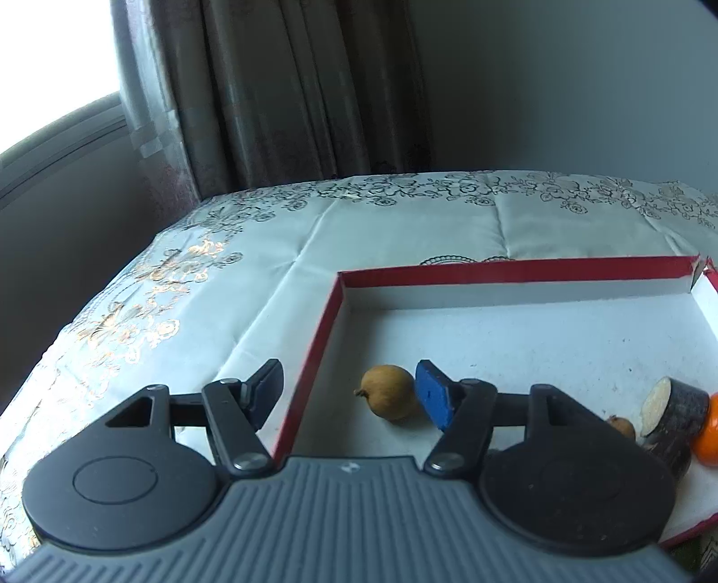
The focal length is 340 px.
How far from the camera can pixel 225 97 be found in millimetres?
528

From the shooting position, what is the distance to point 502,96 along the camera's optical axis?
839 millimetres

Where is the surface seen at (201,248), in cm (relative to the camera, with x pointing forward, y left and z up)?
(39.5, 18.9, 4.7)

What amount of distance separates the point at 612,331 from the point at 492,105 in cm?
96.1

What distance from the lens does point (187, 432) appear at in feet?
0.594

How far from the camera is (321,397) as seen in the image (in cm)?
18.3

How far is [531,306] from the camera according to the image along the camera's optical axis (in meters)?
0.213

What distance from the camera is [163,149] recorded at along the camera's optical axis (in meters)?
0.544

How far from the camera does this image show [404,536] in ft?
0.137

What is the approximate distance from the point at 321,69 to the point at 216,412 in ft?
2.643

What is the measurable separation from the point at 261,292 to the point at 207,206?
331mm

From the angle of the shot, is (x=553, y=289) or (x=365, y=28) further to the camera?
(x=365, y=28)

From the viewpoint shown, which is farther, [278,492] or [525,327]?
[525,327]

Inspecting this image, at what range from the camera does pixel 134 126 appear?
532mm

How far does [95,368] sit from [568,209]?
20.74 inches

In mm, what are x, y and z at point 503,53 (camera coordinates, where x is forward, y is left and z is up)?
(752, -460, 696)

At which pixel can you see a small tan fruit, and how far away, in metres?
(389, 393), 0.161 metres

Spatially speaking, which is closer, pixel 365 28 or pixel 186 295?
pixel 186 295
